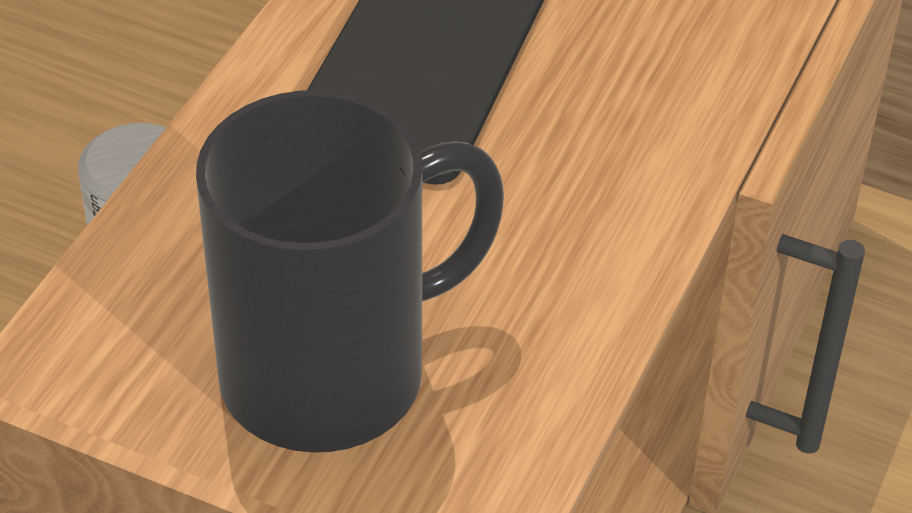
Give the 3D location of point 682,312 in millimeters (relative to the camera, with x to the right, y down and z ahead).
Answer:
(115, 28, 1055)

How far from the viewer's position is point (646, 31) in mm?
889

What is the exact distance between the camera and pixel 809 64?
0.88 metres

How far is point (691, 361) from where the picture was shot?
3.389ft

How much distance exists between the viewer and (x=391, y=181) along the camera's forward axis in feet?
2.35

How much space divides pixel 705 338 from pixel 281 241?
1.402 feet

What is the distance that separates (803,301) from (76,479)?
0.41 m

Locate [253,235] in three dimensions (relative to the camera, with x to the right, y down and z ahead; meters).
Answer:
(-0.064, -0.007, 0.660)

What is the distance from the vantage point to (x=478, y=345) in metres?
0.77

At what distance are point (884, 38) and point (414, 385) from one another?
0.35 meters

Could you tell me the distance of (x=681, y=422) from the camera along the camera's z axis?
1.01 metres

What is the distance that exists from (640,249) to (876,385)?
0.28 metres

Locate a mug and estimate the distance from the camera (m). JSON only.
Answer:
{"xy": [333, 303], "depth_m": 0.677}

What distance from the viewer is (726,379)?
905 mm

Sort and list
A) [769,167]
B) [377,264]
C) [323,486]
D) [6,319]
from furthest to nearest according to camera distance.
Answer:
1. [6,319]
2. [769,167]
3. [323,486]
4. [377,264]

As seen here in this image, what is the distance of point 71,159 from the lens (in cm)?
113.5

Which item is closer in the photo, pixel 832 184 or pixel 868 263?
pixel 832 184

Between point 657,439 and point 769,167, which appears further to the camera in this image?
point 657,439
